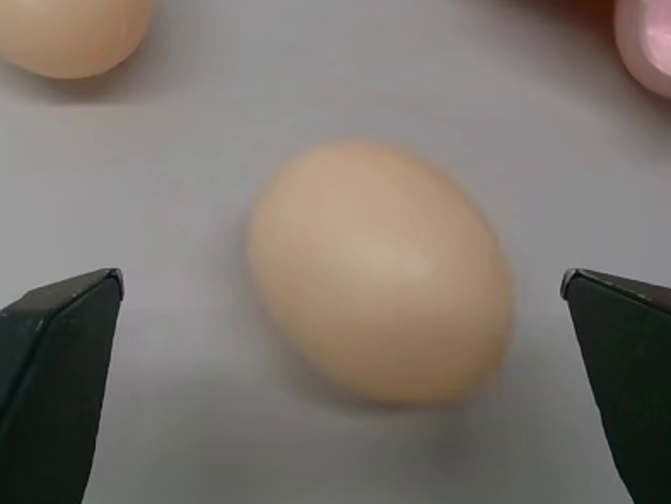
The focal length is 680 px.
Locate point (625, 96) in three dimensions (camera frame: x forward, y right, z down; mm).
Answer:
(160, 66, -36)

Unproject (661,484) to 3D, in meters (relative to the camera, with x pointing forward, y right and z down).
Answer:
(0.081, 0.038, 0.027)

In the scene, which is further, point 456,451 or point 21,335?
point 456,451

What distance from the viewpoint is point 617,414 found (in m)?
0.09

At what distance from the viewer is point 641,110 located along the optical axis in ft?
0.52

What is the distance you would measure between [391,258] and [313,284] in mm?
12

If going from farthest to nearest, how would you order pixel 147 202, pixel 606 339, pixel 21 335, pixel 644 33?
pixel 644 33
pixel 147 202
pixel 606 339
pixel 21 335

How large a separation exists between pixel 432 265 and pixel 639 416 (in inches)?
1.33

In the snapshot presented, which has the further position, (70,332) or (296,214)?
(296,214)

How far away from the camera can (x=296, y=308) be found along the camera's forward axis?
10.4 cm

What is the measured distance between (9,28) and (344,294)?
0.08 meters

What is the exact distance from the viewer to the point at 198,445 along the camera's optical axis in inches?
4.04

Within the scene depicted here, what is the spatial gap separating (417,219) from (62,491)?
62 millimetres

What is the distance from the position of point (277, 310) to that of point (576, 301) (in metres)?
0.05

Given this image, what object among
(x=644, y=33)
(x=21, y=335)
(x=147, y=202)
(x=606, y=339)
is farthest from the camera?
(x=644, y=33)

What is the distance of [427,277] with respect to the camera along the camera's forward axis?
0.10 meters

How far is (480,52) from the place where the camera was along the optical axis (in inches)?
6.26

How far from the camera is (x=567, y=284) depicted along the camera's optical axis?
11.4cm

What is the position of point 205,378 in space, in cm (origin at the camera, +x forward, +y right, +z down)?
(10.9, -2.1, 2.1)

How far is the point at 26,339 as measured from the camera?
6.9 cm

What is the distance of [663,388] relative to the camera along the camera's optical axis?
82 millimetres

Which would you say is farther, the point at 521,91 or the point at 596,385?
the point at 521,91
